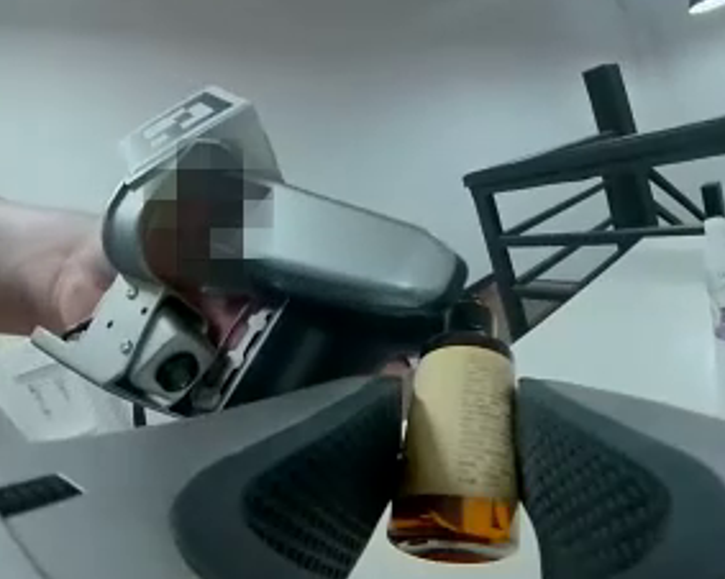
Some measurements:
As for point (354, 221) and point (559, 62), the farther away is point (559, 62).
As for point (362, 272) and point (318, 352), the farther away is point (318, 352).
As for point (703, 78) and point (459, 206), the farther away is point (703, 78).
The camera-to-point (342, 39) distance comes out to 225cm.
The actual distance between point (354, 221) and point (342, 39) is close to 266cm.
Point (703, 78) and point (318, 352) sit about 605cm from each other.
